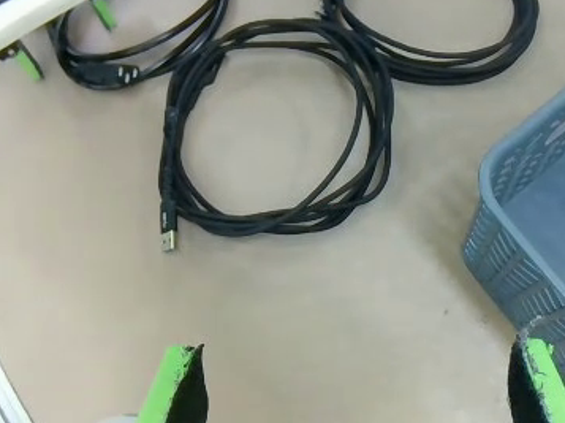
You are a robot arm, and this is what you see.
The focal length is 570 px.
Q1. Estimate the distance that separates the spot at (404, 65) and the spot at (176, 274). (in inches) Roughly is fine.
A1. Best guess: 9 in.

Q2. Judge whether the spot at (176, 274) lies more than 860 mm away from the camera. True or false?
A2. False

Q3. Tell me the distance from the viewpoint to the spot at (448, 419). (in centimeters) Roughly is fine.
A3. Approximately 34 cm.

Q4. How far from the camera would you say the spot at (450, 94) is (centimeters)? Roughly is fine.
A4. Its depth is about 40 cm.

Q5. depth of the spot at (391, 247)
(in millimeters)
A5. Approximately 374 mm.

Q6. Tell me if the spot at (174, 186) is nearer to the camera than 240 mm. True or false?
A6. False

